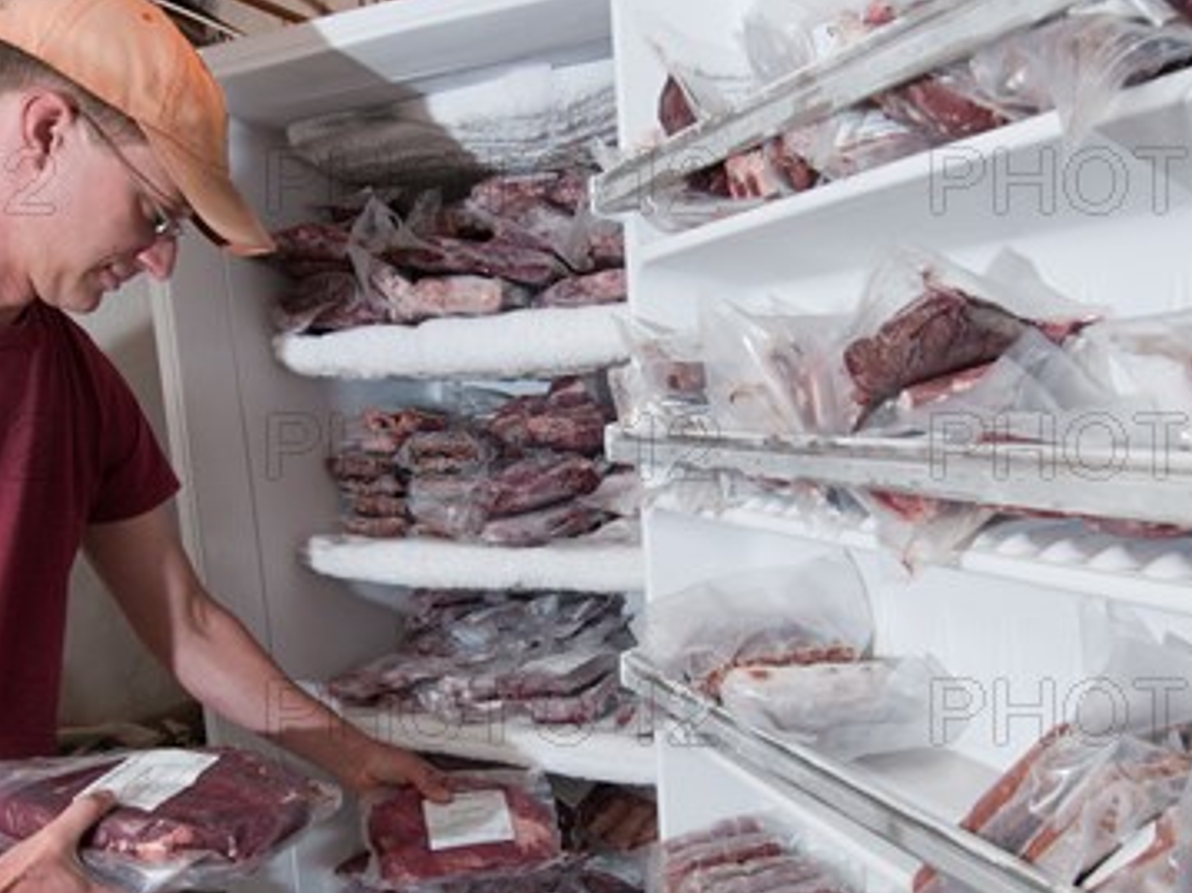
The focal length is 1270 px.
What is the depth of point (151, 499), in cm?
116.4
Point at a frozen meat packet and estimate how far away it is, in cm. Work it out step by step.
Location: (463, 828)
Edge pixels: (370, 841), (556, 814)
Span in pixels = √((556 - 370)² + (841 - 814)²) = 188 px
True span ≈ 17.4 cm
Depth = focal length · true span / span in pixels = 1270 · 17.4 / 188 = 117.5 cm
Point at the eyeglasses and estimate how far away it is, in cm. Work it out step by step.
Location: (144, 190)
Edge pixels: (84, 114), (180, 234)
Span in pixels = √((180 - 84)² + (234 - 114)²) = 154 px
True span ≈ 11.7 cm
Depth = focal length · true span / span in pixels = 1270 · 11.7 / 154 = 96.5 cm
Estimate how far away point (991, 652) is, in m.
0.841
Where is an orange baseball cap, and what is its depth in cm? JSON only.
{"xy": [137, 84], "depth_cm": 90.9}
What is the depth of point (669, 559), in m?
0.991
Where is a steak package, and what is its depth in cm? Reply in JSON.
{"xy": [147, 811], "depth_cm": 89.4}
